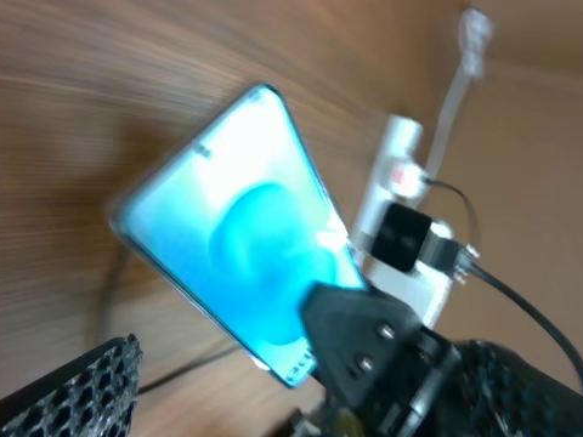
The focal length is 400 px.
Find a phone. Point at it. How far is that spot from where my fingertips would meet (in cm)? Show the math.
Where the fingertips would meet: at (304, 358), depth ≈ 9.5 cm
Phone: at (227, 217), depth ≈ 13.9 cm
Forward = object depth - fingertip depth = 13.9 - 9.5 = 4.4 cm
Right of the fingertips ≈ -2.7 cm
Down from the fingertips ≈ -3.4 cm
Straight-line distance = sqrt(forward^2 + right^2 + down^2) = sqrt(4.4^2 + (-2.7)^2 + (-3.4)^2) = 6.2 cm
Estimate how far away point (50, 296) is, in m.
0.201
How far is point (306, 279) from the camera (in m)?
0.177
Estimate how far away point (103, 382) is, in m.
0.081
